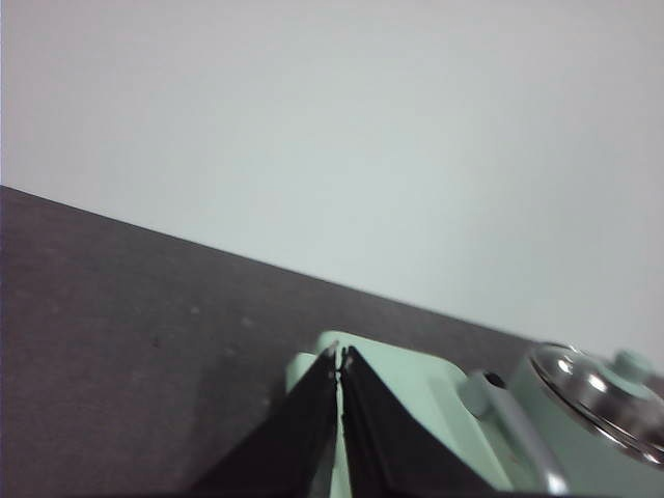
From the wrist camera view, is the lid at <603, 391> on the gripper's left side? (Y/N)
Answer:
N
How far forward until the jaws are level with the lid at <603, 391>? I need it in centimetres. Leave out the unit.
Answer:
25.2
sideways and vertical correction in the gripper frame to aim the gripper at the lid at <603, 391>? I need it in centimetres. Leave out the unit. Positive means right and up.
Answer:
(23.7, -20.0)
